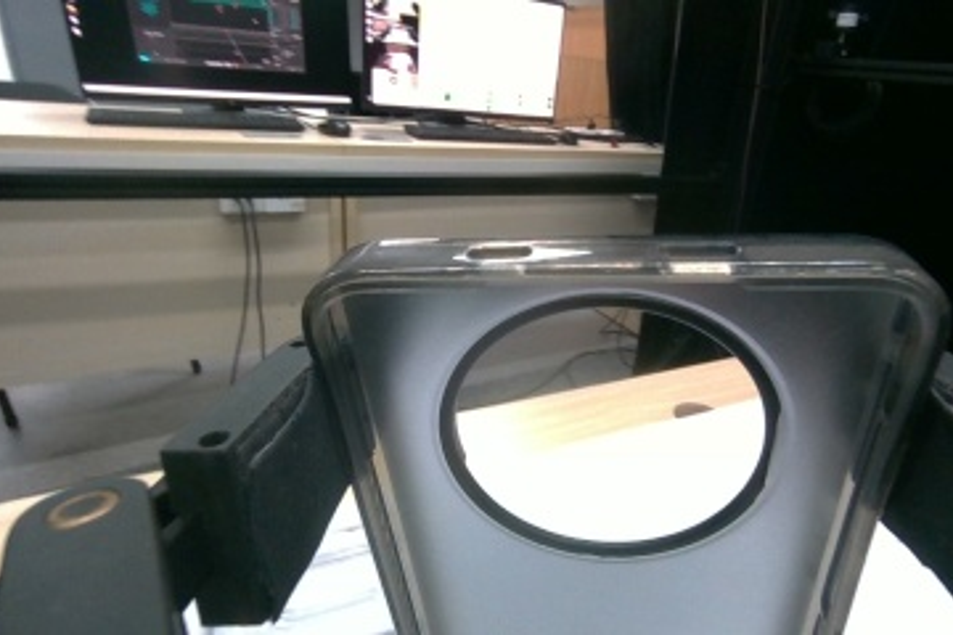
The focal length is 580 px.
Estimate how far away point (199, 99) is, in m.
1.405
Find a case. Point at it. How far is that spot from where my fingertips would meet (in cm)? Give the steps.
Where the fingertips would meet: at (592, 355), depth ≈ 11.4 cm
Case: at (821, 310), depth ≈ 6.9 cm
Ahead = object depth − fingertip depth = 6.9 − 11.4 = -4.5 cm
Right of the fingertips ≈ 2.4 cm
Down from the fingertips ≈ -0.8 cm
Straight-line distance = √(ahead² + right² + down²) = √((-4.5)² + 2.4² + (-0.8)²) = 5.2 cm
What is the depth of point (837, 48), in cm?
134.0
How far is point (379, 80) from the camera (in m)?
1.607
